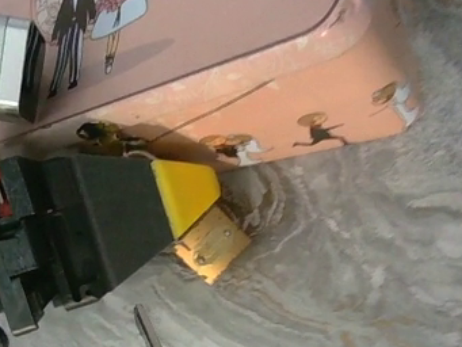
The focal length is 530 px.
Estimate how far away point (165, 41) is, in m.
0.211
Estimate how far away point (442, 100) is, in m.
0.222
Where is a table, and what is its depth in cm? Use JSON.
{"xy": [449, 328], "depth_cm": 19.5}
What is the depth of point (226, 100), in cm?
20.6
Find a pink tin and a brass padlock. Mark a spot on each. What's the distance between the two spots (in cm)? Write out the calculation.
Pink tin: pixel (203, 3), depth ≈ 20.3 cm
Brass padlock: pixel (214, 244), depth ≈ 23.4 cm
Offset in the image plane ≈ 9.5 cm
Depth offset = 23.4 − 20.3 = 3.1 cm
Straight-line distance = √(offset in the image plane² + depth offset²) = √(9.5² + 3.1²) = 10.0 cm
